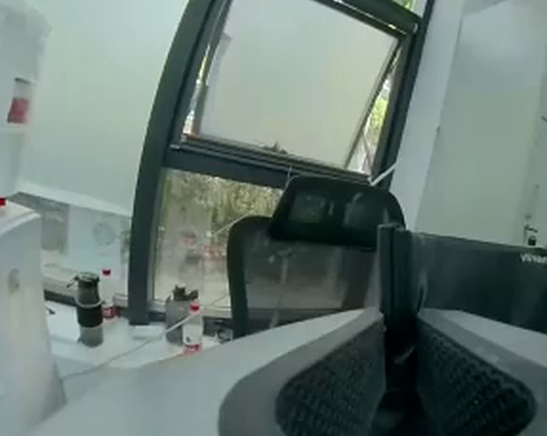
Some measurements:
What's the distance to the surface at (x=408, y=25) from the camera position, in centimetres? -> Looks like 102.1 cm.
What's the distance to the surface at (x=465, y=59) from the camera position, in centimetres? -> Looks like 75.2 cm.
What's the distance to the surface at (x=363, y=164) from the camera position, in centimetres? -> Looks like 138.9 cm.
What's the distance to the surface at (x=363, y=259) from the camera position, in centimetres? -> Looks like 76.2 cm.
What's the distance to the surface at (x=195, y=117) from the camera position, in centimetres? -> Looks like 128.9 cm.
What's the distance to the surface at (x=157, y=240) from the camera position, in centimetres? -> Looks like 121.6 cm.
